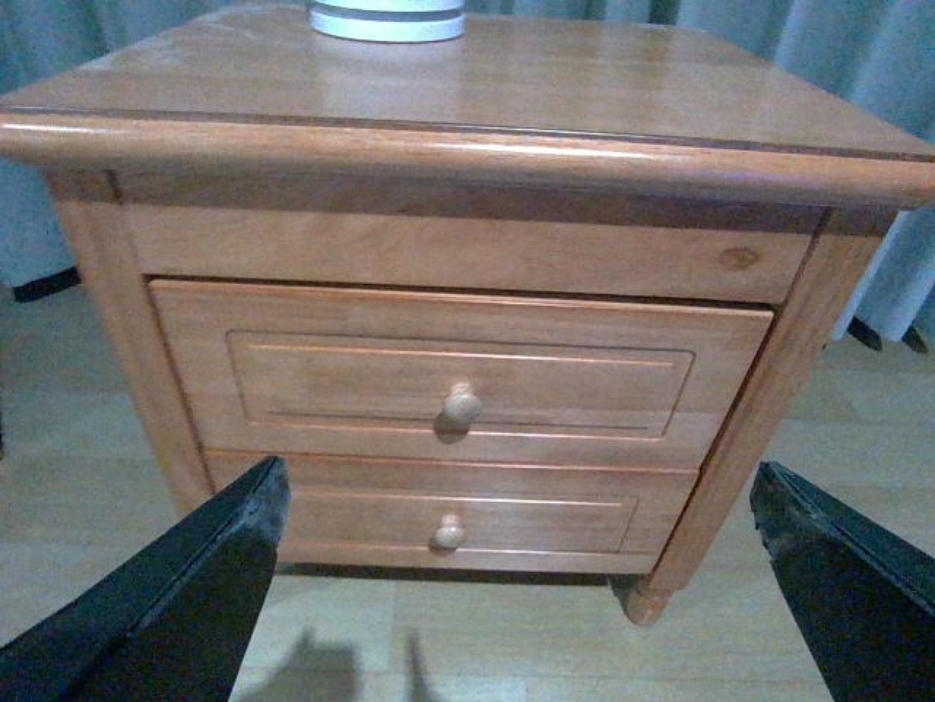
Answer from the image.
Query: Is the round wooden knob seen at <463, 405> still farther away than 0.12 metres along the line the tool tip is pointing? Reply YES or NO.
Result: YES
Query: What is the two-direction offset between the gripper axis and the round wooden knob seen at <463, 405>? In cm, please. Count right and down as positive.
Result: -1.0, 14.4
